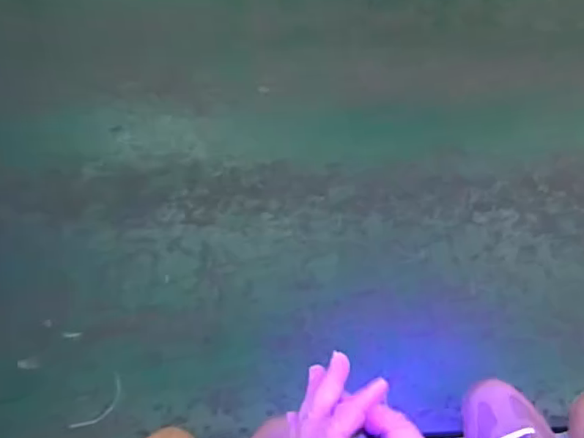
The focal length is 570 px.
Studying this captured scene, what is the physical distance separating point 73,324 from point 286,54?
51.3 cm

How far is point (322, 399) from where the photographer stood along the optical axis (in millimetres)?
382

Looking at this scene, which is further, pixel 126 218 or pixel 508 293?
pixel 126 218

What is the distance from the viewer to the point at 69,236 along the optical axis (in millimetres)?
816

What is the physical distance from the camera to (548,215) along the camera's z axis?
0.73 m

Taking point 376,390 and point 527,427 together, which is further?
point 527,427

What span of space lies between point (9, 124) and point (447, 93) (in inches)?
25.93

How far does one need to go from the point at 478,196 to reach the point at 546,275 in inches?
5.68

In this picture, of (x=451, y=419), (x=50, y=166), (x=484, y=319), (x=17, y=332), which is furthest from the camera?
(x=50, y=166)

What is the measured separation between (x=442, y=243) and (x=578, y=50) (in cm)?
47.2

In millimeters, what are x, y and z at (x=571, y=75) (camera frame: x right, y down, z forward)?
(478, -247, 885)

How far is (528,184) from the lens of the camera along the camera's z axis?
2.481ft

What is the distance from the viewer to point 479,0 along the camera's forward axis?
100.6 centimetres

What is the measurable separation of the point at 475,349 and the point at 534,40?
1.890 ft

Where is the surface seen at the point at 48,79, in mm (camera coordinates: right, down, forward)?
(-359, -217, 976)

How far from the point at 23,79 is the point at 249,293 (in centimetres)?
53.1

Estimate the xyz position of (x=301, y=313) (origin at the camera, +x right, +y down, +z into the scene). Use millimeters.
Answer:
(18, 115, 701)

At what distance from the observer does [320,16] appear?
1.01 meters

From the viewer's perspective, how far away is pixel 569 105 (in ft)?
2.80

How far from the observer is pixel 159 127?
902mm

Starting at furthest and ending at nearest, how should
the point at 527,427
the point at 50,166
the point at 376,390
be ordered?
the point at 50,166 → the point at 527,427 → the point at 376,390

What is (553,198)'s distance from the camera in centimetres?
74.0

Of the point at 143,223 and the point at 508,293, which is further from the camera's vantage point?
the point at 143,223
